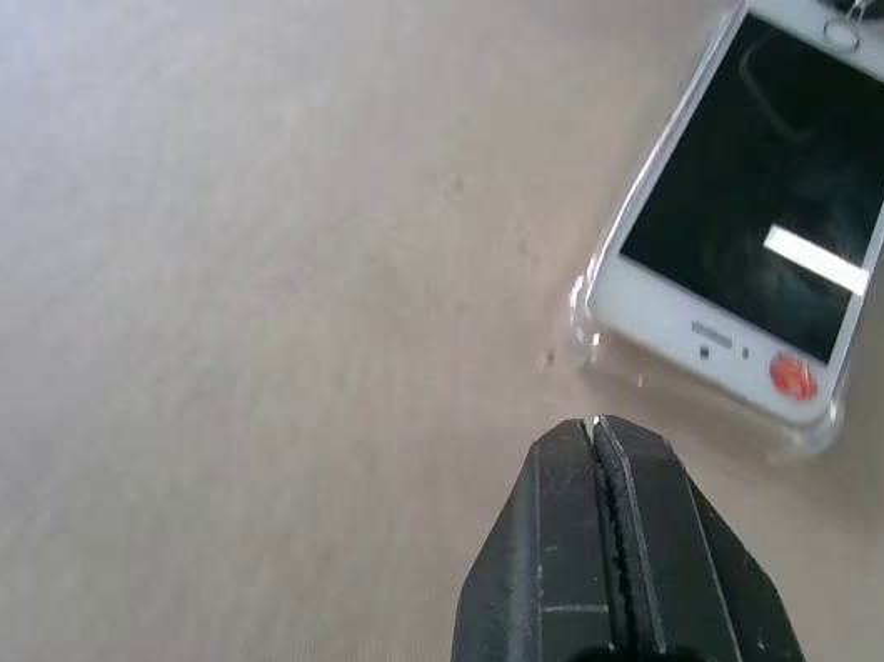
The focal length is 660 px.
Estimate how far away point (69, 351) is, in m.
0.111
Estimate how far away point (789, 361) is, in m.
0.130
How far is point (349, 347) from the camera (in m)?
0.121
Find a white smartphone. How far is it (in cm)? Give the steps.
Location: (733, 265)
Edge pixels: (660, 137), (878, 253)
Size in the image = sqrt((878 - 660)^2 + (253 - 137)^2) = 247 px
True size ≈ 5.6 cm
Depth = focal length * true size / size in the image = 660 * 5.6 / 247 = 15.0 cm
